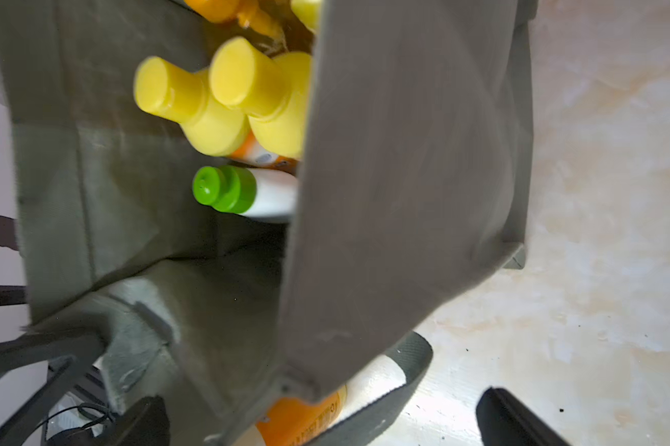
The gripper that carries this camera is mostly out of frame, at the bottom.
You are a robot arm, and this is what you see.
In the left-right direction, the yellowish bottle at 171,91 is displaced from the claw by 8.2 centimeters left.
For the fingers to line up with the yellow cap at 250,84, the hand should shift 3.5 centimeters left.
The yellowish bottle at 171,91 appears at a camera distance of 18.0 centimeters.
